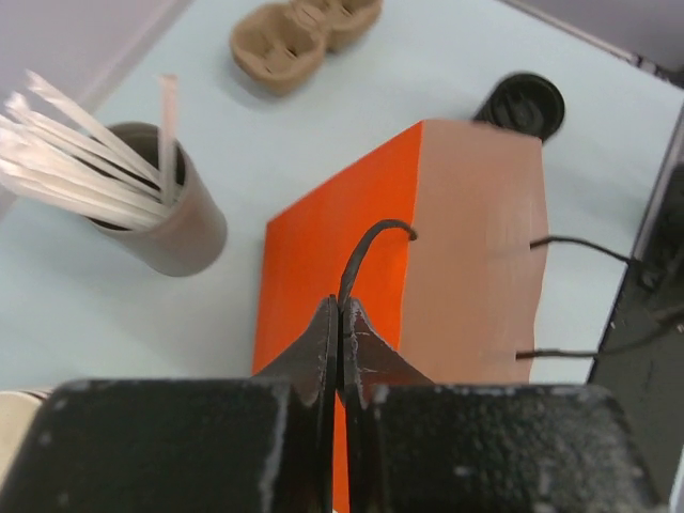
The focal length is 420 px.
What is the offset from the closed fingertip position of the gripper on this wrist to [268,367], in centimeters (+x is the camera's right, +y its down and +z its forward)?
(-1.5, 0.5, -6.0)

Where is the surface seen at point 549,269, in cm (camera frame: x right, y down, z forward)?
(25.8, 1.3, 52.5)

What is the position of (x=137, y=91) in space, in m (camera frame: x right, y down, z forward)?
(-0.279, -0.226, 0.555)

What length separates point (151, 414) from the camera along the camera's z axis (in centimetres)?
3.3

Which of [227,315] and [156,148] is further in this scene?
[227,315]

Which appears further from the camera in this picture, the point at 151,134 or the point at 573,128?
the point at 573,128

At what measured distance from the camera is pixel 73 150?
34.8cm

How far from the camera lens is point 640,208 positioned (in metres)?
0.559

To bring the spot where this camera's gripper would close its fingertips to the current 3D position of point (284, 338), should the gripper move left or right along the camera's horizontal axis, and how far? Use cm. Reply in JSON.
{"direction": "left", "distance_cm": 5.2}

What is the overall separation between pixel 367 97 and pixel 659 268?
1.455ft

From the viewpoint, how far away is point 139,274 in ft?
1.599

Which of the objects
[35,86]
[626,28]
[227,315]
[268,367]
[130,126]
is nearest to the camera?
[268,367]

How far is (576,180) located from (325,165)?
341 mm

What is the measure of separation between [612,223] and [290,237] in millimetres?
432

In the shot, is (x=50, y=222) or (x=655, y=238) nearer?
(x=50, y=222)

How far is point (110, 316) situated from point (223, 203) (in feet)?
0.604

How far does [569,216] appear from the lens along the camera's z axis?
54.7 centimetres

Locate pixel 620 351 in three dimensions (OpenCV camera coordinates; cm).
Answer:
(33.1, 11.0, 49.9)

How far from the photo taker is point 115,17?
1.763 ft

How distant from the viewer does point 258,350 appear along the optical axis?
45.3 centimetres

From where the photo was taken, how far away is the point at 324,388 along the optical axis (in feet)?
0.251

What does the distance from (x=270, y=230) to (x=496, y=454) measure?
0.469 metres

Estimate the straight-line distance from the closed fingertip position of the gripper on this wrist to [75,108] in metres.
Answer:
0.325

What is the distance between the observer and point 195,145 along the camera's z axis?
537 millimetres

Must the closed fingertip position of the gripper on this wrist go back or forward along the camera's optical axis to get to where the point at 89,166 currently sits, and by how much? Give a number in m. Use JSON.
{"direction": "forward", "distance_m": 0.223}

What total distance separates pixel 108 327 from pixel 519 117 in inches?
21.16

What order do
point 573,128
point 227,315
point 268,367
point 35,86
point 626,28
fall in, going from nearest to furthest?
point 268,367 → point 35,86 → point 227,315 → point 573,128 → point 626,28
